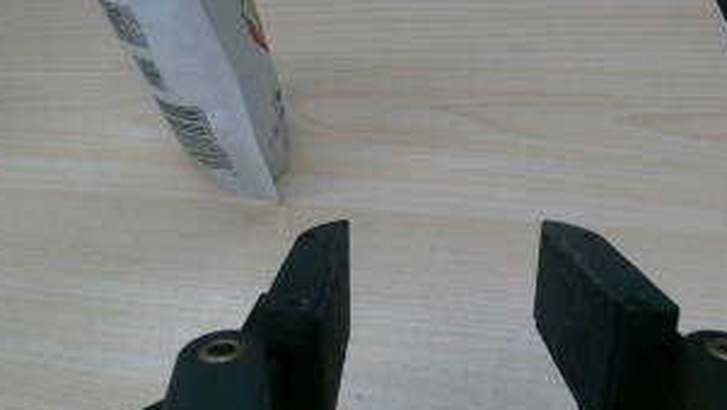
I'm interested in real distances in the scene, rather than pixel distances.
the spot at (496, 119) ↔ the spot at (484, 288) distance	94 mm.
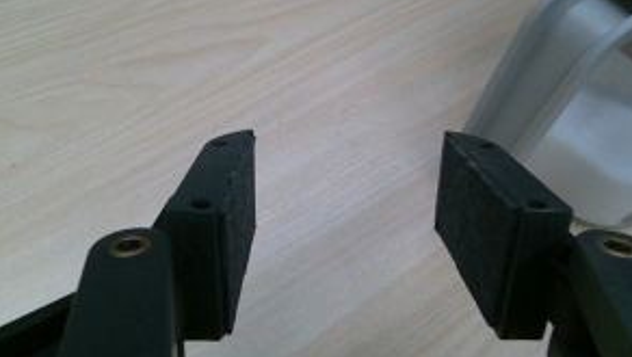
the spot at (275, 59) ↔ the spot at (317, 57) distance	20 mm.
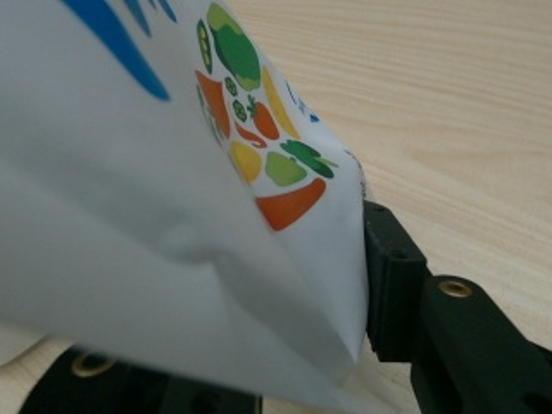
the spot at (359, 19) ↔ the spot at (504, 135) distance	132 mm.
